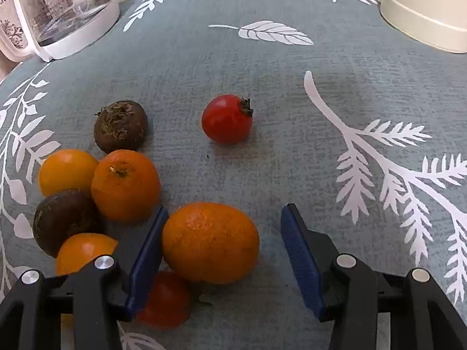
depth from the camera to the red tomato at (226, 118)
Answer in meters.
It's about 0.147 m away.

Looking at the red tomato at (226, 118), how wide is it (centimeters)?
The red tomato at (226, 118): about 2.9 cm.

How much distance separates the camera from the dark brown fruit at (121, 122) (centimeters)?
Its depth is about 16.4 cm.

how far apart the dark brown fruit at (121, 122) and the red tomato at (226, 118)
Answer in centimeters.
That's roughly 7.1 cm.

